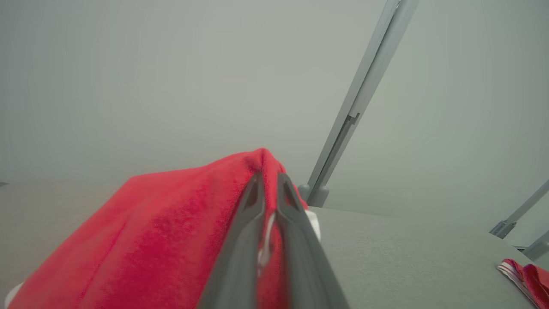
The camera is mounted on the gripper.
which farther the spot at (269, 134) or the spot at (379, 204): spot at (379, 204)
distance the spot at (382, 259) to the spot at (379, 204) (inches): 20.0
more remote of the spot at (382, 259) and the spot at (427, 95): spot at (427, 95)
